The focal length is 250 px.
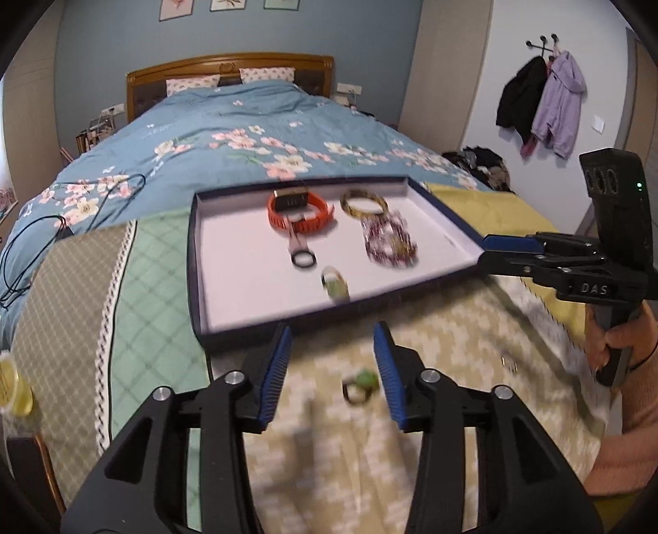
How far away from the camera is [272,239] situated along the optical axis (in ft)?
0.816

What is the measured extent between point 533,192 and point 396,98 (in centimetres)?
172.2

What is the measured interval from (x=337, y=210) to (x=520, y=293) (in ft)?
0.817

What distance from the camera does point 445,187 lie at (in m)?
0.407

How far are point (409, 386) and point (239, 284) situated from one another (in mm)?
164

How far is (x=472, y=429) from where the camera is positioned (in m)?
0.129

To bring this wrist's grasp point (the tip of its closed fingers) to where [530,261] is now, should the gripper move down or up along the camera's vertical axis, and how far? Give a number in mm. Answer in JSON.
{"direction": "up", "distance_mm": 37}

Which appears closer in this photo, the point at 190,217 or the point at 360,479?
the point at 360,479

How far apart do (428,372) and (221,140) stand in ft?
2.367

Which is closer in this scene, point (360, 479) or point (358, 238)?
point (360, 479)

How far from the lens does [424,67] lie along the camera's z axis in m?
1.795

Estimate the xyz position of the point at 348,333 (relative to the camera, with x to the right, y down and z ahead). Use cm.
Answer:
(1.3, 5.1, 18.3)

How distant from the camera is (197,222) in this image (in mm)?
238

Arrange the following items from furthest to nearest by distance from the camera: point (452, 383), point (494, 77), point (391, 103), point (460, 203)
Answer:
point (391, 103) → point (494, 77) → point (460, 203) → point (452, 383)

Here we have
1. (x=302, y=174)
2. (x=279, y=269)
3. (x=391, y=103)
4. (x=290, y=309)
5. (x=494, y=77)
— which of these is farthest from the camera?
(x=391, y=103)

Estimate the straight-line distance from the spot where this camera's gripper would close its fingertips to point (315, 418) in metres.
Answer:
0.059

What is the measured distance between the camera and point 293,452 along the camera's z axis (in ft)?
0.373

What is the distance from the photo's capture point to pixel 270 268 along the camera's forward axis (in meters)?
0.219

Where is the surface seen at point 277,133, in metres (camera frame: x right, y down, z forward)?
(-0.199, -0.481, 0.824)

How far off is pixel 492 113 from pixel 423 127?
0.812 metres

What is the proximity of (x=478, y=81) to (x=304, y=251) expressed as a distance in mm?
2178

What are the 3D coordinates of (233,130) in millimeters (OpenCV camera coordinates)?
(-321, -440, 699)

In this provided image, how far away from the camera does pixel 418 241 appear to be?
283 millimetres

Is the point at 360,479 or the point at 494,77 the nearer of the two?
the point at 360,479

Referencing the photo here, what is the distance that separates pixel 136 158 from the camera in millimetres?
620

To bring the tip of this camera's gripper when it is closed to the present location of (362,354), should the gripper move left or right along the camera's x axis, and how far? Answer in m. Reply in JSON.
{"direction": "right", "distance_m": 0.022}

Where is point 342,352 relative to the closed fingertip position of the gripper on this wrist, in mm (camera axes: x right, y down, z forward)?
(8, 27, 39)
